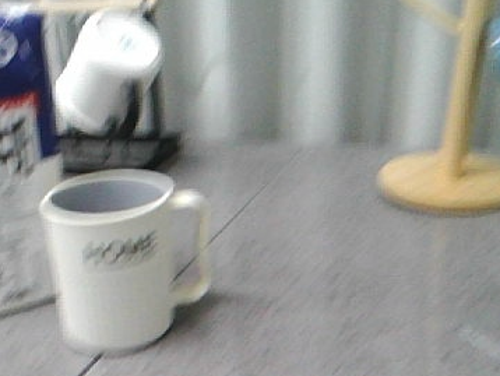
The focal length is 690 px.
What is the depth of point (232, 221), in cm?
64.1
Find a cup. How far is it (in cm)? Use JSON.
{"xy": [108, 221], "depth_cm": 40.6}
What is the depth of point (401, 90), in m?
0.781
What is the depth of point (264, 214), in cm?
65.1
